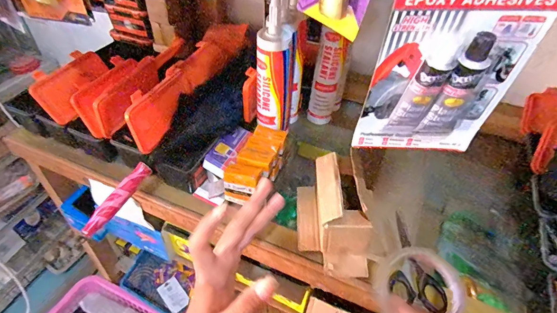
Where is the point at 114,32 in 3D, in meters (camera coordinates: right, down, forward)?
(-0.405, -0.306, 0.791)

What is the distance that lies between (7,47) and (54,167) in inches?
26.51

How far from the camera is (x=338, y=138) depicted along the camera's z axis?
689 mm

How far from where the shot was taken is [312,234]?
473mm

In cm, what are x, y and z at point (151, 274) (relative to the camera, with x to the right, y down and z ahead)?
(-37.1, 34.6, 93.8)

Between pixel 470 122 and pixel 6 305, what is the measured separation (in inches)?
68.82

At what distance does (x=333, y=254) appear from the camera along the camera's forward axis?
17.86 inches

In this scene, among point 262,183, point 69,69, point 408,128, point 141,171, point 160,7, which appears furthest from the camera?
point 160,7

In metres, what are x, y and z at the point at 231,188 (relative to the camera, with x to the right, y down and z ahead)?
(-0.070, 0.046, 0.479)

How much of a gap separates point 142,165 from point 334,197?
0.265 meters

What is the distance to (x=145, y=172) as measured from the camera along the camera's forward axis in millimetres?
460

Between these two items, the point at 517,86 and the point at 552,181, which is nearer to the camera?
the point at 552,181

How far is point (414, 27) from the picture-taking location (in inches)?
8.93

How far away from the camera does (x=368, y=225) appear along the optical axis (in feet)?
1.369

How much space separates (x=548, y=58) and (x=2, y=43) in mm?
1375

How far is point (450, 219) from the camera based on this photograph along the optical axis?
26.68 inches

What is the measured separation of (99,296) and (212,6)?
3.011 ft

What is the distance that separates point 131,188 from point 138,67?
0.654 feet

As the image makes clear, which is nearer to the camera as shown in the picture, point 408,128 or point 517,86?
point 408,128

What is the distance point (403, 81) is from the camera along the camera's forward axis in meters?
0.257

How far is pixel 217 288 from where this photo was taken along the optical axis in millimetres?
298

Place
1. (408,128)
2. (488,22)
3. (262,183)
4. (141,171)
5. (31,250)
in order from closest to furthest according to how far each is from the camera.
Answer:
(488,22) < (408,128) < (262,183) < (141,171) < (31,250)

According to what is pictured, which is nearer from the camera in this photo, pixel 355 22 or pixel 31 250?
pixel 355 22
